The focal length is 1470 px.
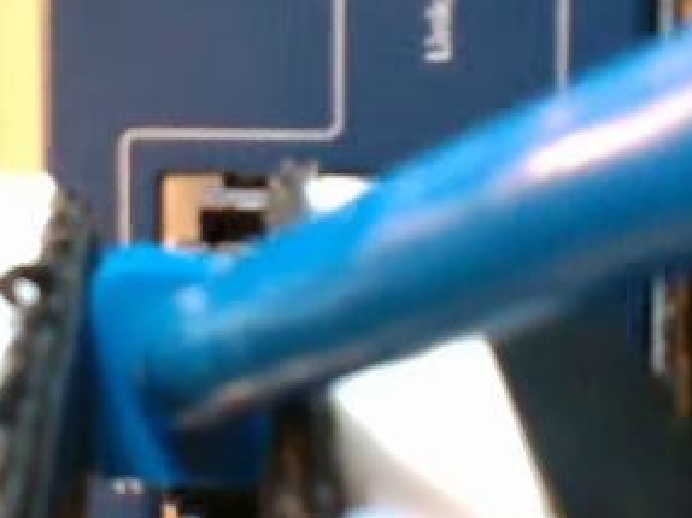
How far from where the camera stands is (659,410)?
81 mm

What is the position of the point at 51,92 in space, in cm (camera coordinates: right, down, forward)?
(-2.2, -1.2, 10.6)

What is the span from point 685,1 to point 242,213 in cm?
3.4

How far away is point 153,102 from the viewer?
0.346 ft

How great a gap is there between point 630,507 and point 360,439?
1.4 centimetres

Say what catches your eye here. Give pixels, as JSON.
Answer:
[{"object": "cable", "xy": [589, 189]}]

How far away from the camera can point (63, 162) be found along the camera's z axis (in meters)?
0.107

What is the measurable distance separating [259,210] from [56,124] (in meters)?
0.016

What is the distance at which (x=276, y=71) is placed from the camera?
0.104m

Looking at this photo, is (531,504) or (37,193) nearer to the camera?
(531,504)

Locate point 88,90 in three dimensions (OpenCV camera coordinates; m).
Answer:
(-0.019, -0.012, 0.106)

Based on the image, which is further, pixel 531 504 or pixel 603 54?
pixel 603 54

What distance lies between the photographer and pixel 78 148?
107 mm

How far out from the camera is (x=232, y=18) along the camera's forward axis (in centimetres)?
10.4

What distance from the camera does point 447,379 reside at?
82mm

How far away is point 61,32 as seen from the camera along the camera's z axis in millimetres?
105

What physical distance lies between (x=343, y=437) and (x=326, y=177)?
0.101 ft
